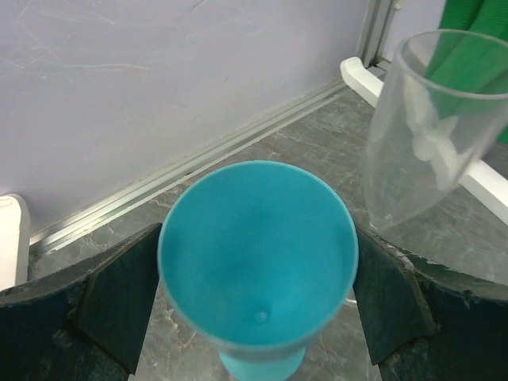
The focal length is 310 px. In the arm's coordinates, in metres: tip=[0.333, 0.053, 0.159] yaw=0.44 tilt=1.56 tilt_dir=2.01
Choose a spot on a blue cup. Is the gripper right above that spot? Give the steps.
Blue cup: at (258, 258)
Going straight down, the gripper lands at: (253, 258)
Error right in the picture ≈ 0.003 m
Error up in the picture ≈ 0.002 m
Picture right, in the arm's axes = (cos(yaw), sin(yaw)) = (cos(0.44), sin(0.44)) = (0.905, 0.426)
Picture up, in the arm's axes = (-sin(yaw), cos(yaw)) = (-0.426, 0.905)
Move = error right × picture right + error up × picture up = 0.003 × (0.905, 0.426) + 0.002 × (-0.426, 0.905) = (0.002, 0.003) m
New position = tip + move = (0.333, 0.053) + (0.002, 0.003) = (0.335, 0.056) m
Length of the move = √(0.002² + 0.003²) = 0.004 m
Lined up (within 0.02 m)? 0.004 < 0.02, so yes
